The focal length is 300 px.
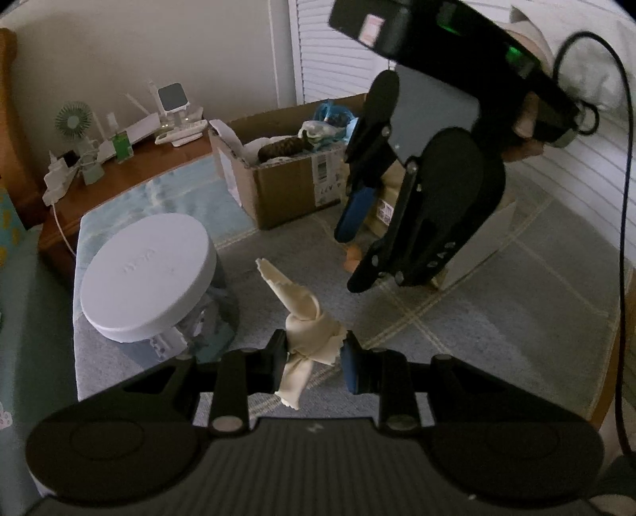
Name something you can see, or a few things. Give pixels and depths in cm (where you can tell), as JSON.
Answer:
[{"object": "cardboard box", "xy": [278, 187], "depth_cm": 24.4}, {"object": "cream cloth", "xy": [306, 318], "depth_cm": 13.8}, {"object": "grey checked mat", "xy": [477, 318], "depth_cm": 19.4}, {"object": "black cable", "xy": [622, 239]}, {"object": "wooden shelf", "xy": [139, 175], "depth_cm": 51.1}]

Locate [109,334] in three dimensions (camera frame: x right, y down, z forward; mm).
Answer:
(-112, 37, 130)

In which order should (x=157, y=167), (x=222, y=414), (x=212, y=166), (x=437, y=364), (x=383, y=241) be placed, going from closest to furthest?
(x=222, y=414)
(x=437, y=364)
(x=383, y=241)
(x=212, y=166)
(x=157, y=167)

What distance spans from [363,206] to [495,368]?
15.0 centimetres

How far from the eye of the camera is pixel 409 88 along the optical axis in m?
0.13

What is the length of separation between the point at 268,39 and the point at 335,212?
0.82 m

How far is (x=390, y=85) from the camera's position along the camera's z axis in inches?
6.14

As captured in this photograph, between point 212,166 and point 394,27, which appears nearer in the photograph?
point 394,27

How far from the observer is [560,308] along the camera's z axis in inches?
7.41

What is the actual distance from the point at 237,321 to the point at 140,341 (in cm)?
7.8

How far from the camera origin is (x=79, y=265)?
0.851 ft

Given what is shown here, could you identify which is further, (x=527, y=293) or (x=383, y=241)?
(x=527, y=293)

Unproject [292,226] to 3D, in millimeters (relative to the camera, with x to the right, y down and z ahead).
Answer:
(-21, -38, 274)

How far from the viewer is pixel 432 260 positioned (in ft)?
0.44

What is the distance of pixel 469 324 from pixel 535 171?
0.30 m

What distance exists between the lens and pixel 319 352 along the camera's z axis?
0.14m

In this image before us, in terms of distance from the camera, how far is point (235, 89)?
2.605 ft

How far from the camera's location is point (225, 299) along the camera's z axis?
19.2cm
